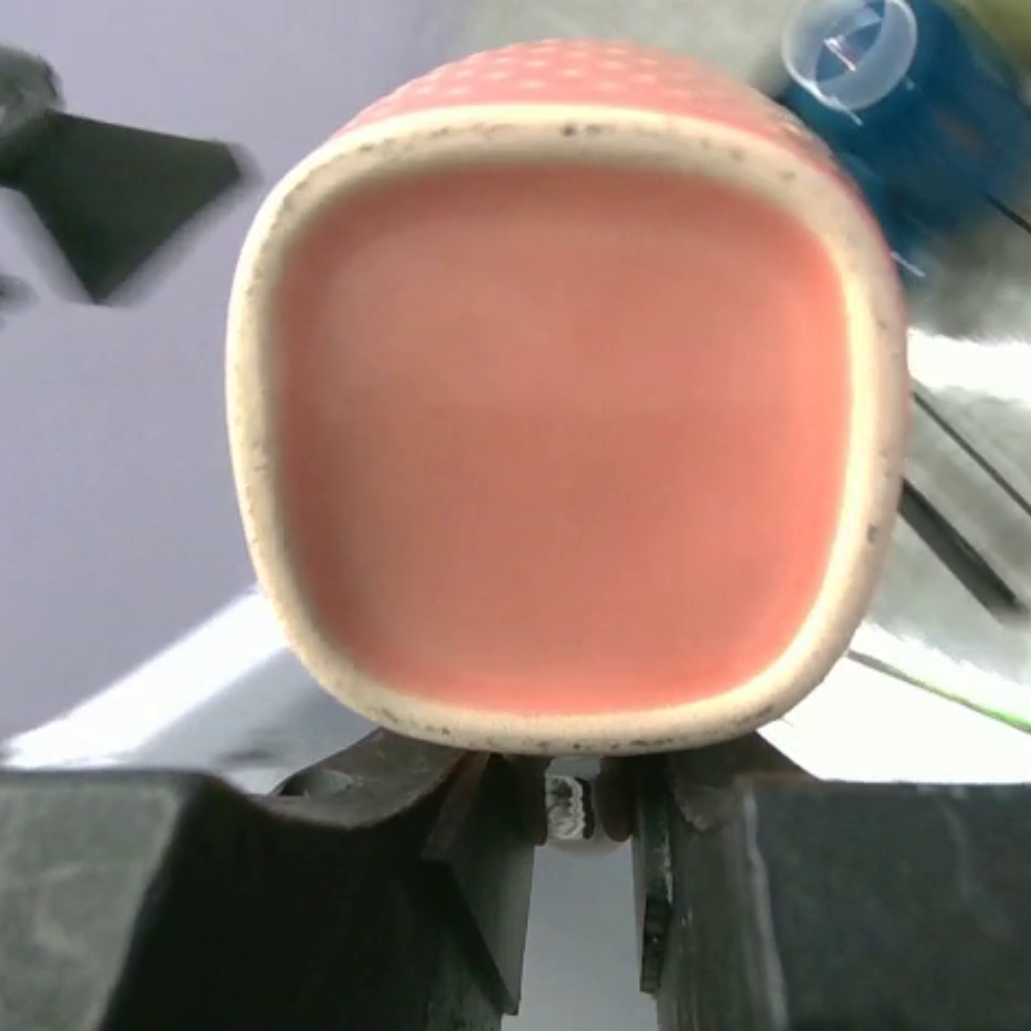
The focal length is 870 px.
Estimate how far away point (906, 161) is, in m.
0.363
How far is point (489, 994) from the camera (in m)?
0.068
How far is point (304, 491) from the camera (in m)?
0.075
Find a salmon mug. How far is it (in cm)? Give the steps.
Position in the image: (568, 368)
Edge pixels: (229, 406), (906, 388)
Size in the image = sqrt((906 - 229)^2 + (406 - 388)^2) = 677 px
Real size: about 5.7 cm
Distance from the camera = focal length * real size / size in the image = 870 * 5.7 / 677 = 7.3 cm
